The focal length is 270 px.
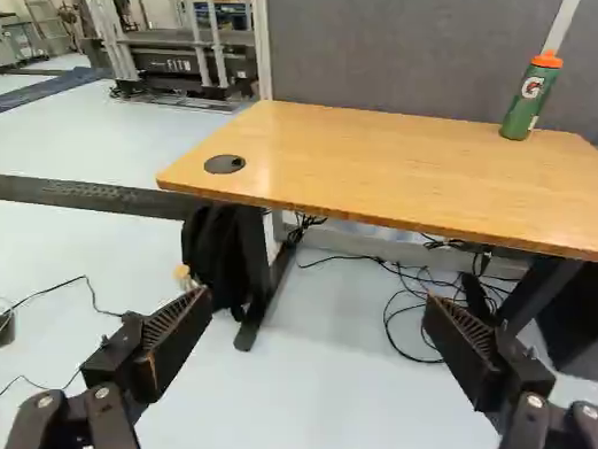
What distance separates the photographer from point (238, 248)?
1.032 metres

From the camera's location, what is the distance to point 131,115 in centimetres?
302.2

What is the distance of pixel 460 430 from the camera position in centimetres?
76.0

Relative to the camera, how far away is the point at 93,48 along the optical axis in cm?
315.0

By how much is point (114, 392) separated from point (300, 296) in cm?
110.0

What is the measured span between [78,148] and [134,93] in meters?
1.347

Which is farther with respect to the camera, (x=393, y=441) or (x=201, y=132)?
(x=201, y=132)

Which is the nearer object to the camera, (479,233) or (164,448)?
(479,233)

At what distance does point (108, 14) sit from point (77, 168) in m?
1.762

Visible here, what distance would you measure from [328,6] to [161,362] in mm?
1009

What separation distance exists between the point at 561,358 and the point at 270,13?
1502 millimetres

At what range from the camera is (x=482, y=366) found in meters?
0.112

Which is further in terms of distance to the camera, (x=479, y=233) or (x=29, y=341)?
(x=29, y=341)

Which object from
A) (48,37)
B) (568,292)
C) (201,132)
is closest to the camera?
(568,292)

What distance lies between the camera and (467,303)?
109.6cm

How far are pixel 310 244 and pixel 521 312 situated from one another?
913 millimetres

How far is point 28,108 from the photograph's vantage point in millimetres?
3371

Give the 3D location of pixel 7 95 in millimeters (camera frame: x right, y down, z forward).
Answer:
(-3902, -1721, 3819)

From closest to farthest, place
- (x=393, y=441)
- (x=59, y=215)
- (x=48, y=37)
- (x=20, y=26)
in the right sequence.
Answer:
1. (x=393, y=441)
2. (x=59, y=215)
3. (x=20, y=26)
4. (x=48, y=37)

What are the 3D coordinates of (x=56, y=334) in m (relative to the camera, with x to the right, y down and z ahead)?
(-0.940, 0.429, 1.082)

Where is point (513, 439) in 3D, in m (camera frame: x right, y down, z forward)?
(0.072, 0.072, 0.083)

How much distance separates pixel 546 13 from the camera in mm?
686

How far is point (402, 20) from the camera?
793 millimetres
